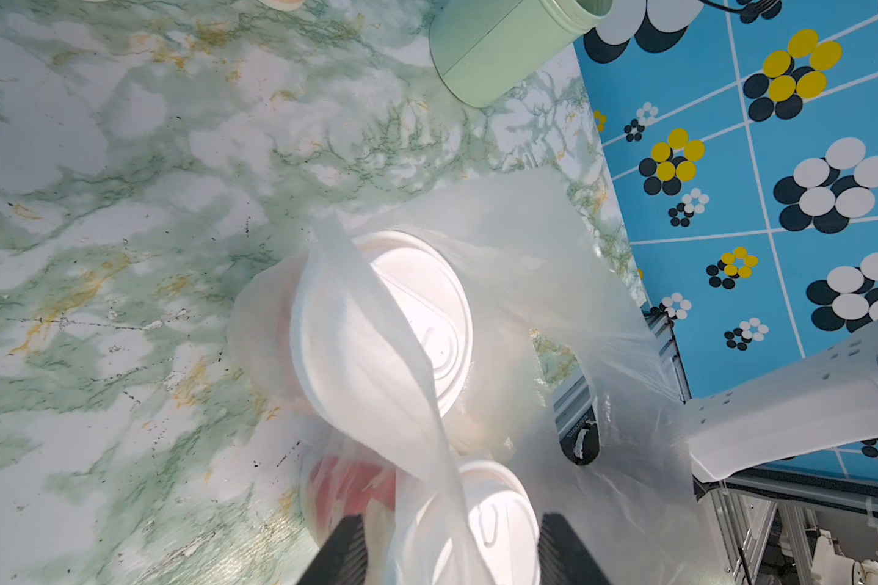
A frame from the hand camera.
The straight-line distance between the gripper tips and the bagged white-lid cup near (423, 284) is twelve centimetres.
To bring the jaws onto the green cup near (513, 17) vertically in the wrist view, the gripper should travel fourteen centimetres up.
Relative to my fingers, the green cup near (513, 17) is on my right.
The distance from the camera to the green cup near (513, 17) is thirty-seven centimetres.
